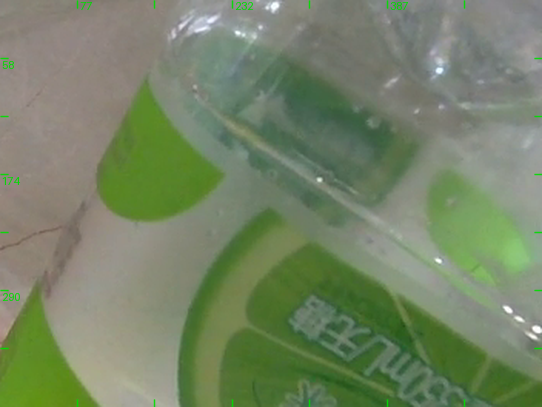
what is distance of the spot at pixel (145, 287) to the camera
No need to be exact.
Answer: About 6 centimetres.
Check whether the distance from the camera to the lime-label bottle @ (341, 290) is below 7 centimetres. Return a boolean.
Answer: True
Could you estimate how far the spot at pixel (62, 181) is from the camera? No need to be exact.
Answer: About 12 centimetres.
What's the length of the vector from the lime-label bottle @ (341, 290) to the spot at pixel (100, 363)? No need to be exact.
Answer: About 3 centimetres.
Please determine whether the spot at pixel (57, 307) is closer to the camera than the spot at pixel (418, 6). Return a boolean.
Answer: True
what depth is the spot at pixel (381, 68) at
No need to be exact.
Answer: About 10 centimetres.
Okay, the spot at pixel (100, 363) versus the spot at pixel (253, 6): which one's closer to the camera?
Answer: The spot at pixel (100, 363).
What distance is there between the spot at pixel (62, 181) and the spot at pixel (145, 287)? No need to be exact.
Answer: About 7 centimetres.
